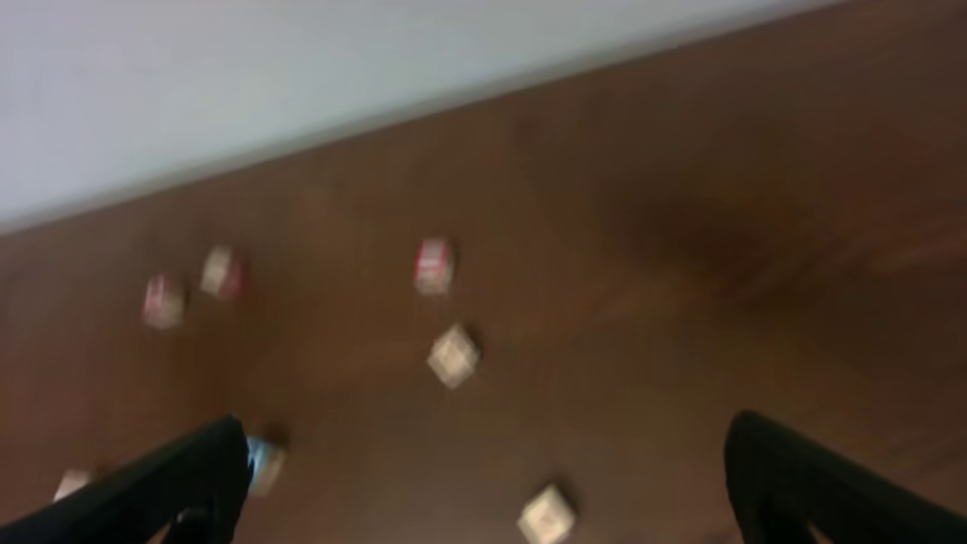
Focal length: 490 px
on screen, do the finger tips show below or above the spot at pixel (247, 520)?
Above.

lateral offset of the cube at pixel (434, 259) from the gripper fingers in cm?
5.1 cm left.

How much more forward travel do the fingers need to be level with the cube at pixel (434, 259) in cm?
41.5 cm.

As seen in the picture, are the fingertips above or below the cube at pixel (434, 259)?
Below.

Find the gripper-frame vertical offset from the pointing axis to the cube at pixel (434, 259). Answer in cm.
13.8 cm down.

